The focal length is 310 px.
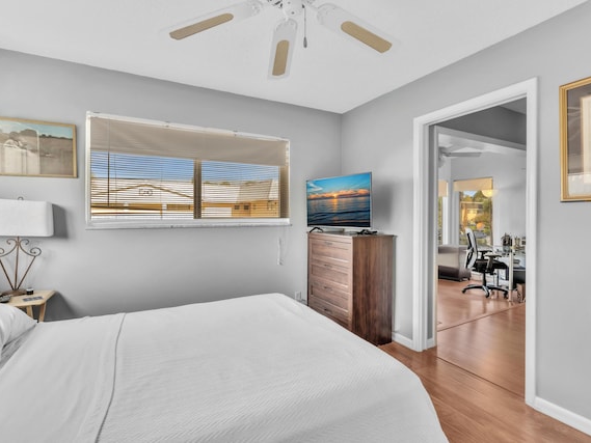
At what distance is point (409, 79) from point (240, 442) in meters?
3.06

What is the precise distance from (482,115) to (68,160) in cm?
421

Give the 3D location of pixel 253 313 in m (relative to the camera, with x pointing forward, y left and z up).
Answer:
(2.13, 0.28, -0.62)

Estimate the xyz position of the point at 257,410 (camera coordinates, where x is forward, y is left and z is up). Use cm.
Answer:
(111, 13, -67)

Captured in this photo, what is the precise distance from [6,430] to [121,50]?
2507 mm

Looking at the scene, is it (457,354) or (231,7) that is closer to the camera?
(231,7)

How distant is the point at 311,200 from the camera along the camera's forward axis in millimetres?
3566

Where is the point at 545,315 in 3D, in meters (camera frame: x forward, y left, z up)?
(2.01, -1.67, -0.63)

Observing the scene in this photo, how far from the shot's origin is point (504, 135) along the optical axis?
3.74 meters

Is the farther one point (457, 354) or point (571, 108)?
point (457, 354)

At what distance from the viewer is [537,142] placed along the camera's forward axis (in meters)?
2.02

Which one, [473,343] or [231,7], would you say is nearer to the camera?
[231,7]

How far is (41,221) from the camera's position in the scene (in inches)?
96.0

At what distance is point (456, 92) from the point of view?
8.46 feet

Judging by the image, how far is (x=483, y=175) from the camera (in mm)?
6402

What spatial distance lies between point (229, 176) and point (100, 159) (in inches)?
45.8

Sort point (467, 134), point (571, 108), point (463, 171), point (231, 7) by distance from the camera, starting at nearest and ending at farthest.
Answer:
1. point (231, 7)
2. point (571, 108)
3. point (467, 134)
4. point (463, 171)

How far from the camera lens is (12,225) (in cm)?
233

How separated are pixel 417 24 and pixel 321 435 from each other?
2395 mm

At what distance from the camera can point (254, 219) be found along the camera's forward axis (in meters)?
3.52

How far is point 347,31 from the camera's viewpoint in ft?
5.18

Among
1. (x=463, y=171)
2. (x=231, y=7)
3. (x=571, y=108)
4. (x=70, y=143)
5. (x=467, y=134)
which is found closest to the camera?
(x=231, y=7)

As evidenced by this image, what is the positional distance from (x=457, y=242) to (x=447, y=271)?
1350mm
